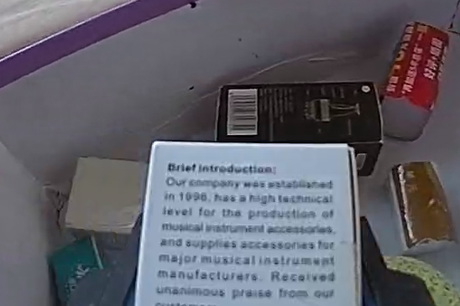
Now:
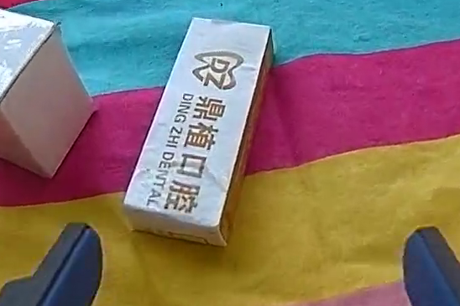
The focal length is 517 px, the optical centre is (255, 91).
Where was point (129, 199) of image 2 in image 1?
out of view
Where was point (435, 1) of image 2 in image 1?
out of view
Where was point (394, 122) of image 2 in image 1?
out of view
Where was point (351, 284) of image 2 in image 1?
out of view
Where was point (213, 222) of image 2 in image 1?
out of view
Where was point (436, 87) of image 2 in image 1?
out of view
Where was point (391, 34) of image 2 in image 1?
out of view
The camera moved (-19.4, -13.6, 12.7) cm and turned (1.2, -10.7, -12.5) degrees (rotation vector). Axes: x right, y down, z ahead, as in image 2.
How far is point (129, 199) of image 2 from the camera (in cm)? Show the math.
Match in image 1: out of view, so can't triangulate
Depth: about 14.5 cm
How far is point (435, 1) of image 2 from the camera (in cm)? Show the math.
Match in image 1: out of view, so can't triangulate
Depth: about 21.0 cm
